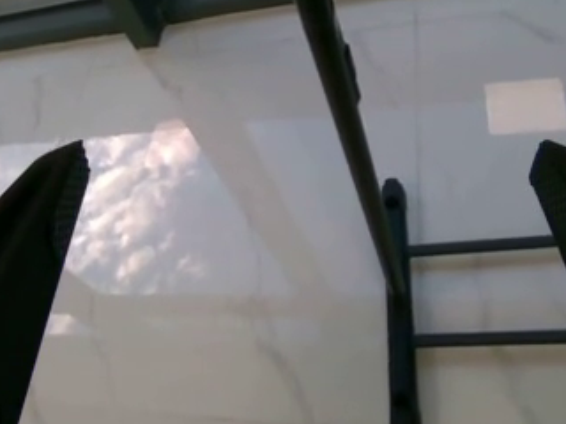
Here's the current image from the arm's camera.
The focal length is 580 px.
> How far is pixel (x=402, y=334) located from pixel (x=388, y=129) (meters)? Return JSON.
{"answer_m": 0.387}
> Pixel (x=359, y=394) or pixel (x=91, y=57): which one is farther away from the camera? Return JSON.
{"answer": "pixel (x=91, y=57)"}
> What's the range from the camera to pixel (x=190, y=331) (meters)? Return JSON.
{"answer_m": 0.938}
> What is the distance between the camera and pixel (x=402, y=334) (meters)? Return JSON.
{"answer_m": 0.809}
